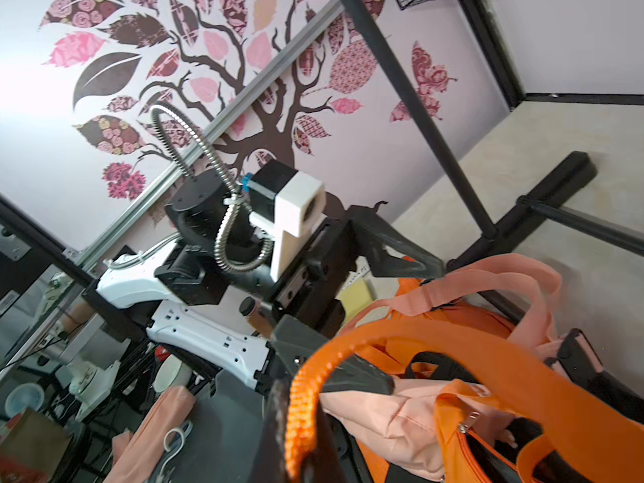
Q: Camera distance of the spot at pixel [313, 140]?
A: 77.3 centimeters
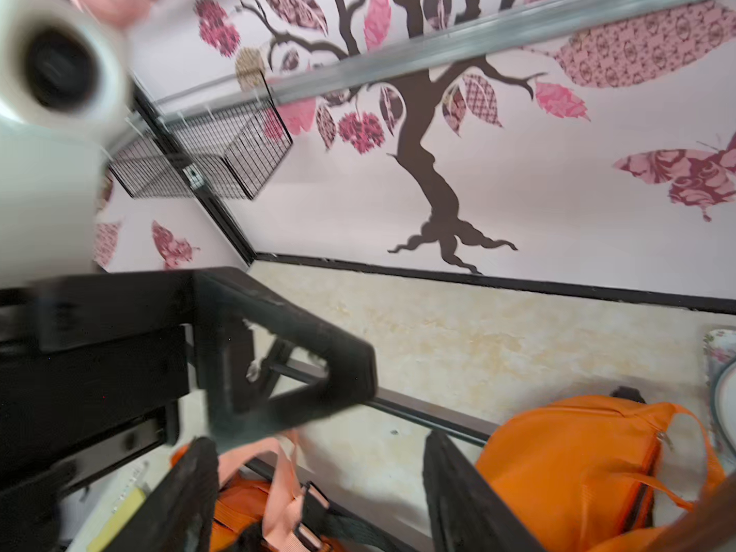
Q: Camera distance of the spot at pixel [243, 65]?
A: 56.5 centimeters
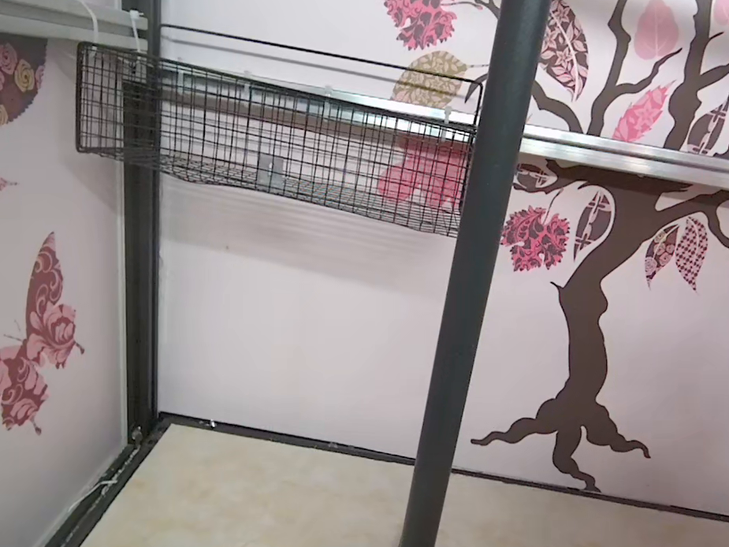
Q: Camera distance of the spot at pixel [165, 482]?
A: 59.9 centimeters
